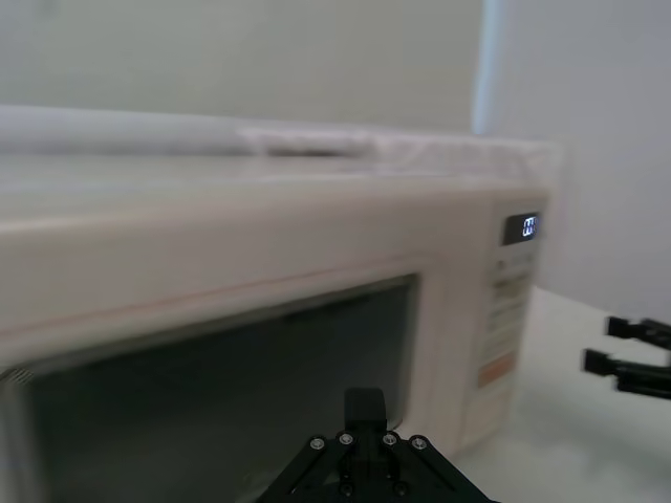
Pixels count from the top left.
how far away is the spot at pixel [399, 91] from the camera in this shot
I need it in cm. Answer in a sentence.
The depth of the spot at pixel [399, 91] is 80.9cm.
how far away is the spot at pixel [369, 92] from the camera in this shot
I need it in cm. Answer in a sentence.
The spot at pixel [369, 92] sits 76.2cm from the camera.
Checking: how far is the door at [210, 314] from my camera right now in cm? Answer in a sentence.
The door at [210, 314] lies at roughly 18.9cm from the camera.
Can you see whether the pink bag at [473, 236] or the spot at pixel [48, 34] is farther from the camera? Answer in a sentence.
I don't see the pink bag anywhere in the frame.
